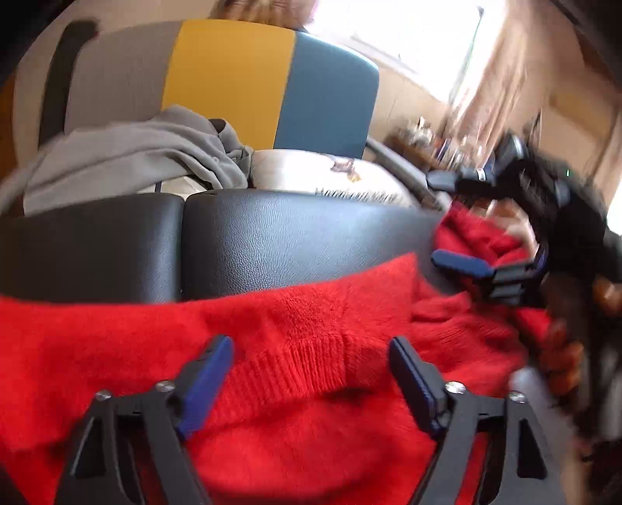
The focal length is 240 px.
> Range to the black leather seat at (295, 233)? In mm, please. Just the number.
253
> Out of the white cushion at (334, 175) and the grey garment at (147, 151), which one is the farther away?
white cushion
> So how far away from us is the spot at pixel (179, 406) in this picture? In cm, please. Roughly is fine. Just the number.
6
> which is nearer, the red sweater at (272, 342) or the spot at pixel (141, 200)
red sweater at (272, 342)
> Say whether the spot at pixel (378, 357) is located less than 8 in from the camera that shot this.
yes
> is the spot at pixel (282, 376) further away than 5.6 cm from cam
yes
